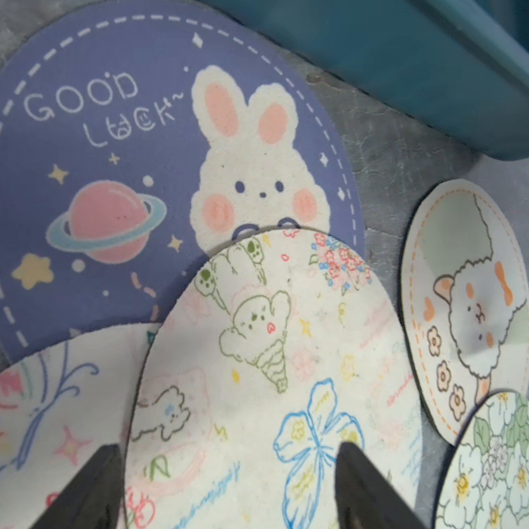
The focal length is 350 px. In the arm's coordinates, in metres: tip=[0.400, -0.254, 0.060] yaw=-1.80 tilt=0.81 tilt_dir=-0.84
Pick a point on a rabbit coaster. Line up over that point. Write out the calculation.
Rabbit coaster: at (155, 142)
Going straight down, the gripper lands at: (165, 430)
Gap right in the picture ≈ -0.009 m
Gap up in the picture ≈ 0.103 m
Picture right, in the arm's axes = (cos(yaw), sin(yaw)) = (cos(-1.80), sin(-1.80)) = (-0.227, -0.974)
Picture up, in the arm's axes = (-sin(yaw), cos(yaw)) = (0.974, -0.227)
Move = gap right × picture right + gap up × picture up = -0.009 × (-0.227, -0.974) + 0.103 × (0.974, -0.227) = (0.102, -0.015) m
Target = tip + move = (0.400, -0.254) + (0.102, -0.015) = (0.502, -0.269) m
Distance to move = √(0.102² + (-0.015)²) = 0.103 m
Lined up before moving (within 0.02 m)? 0.103 ≥ 0.02, so no
